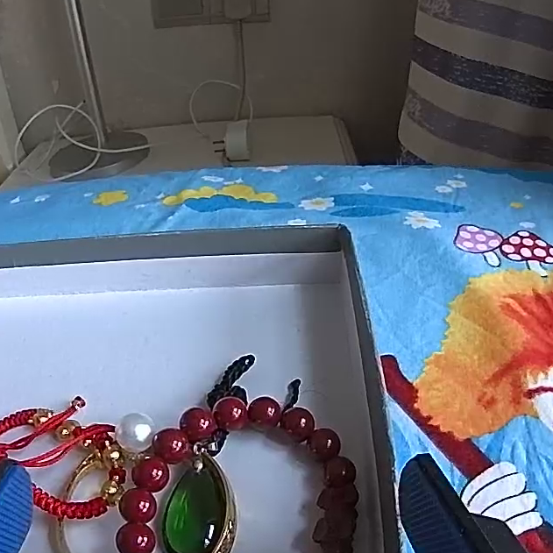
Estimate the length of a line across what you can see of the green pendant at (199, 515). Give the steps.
Physical span: about 2.0 cm
Endpoints: (166, 499), (223, 527)
Apparent span = sqrt((223 - 166)^2 + (527 - 499)^2) = 64 px
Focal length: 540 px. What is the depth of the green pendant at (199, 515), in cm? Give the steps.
Distance from the camera = focal length * physical span / apparent span = 540 * 2.0 / 64 = 16.9 cm
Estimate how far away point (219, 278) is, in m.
0.255
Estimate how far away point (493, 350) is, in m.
0.211
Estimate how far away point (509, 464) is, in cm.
17.1
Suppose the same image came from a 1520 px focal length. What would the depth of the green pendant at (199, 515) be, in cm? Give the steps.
Distance from the camera = focal length * physical span / apparent span = 1520 * 2.0 / 64 = 47.5 cm
